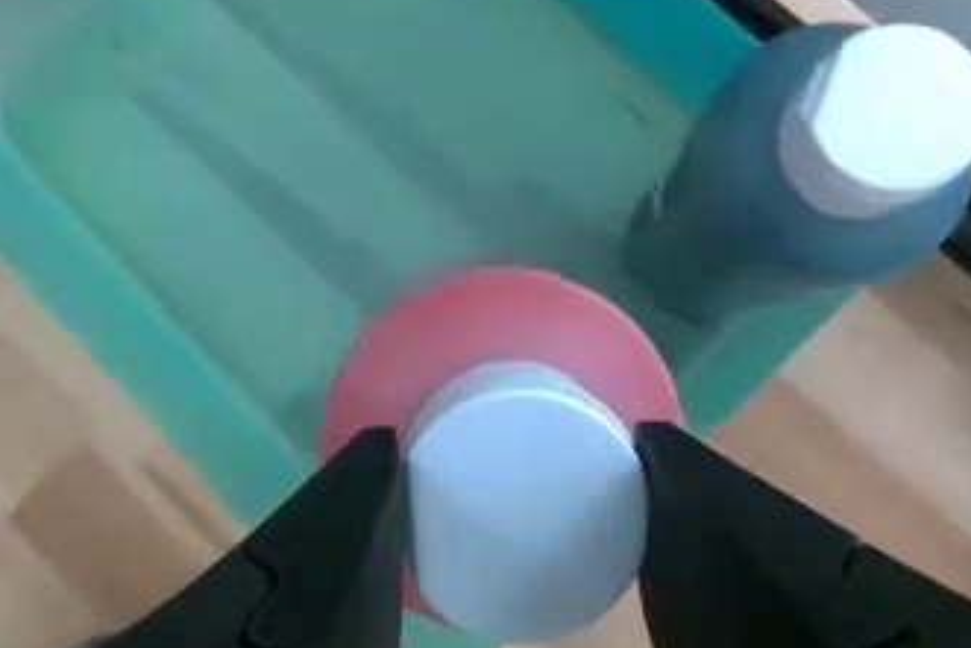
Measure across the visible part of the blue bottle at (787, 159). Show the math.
Real size ≈ 4.7 cm
Opposite edges: (710, 105), (924, 254)
Apparent size = √((924 - 710)² + (254 - 105)²) = 261 px
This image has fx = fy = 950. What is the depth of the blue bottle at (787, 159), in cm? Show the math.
Depth = focal length · real size / apparent size = 950 · 4.7 / 261 = 17.1 cm
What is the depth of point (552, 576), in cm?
9.9
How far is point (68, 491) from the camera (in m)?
0.32
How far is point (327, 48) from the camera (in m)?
0.33
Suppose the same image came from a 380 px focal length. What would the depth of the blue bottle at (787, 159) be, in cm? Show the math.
Depth = focal length · real size / apparent size = 380 · 4.7 / 261 = 6.8 cm
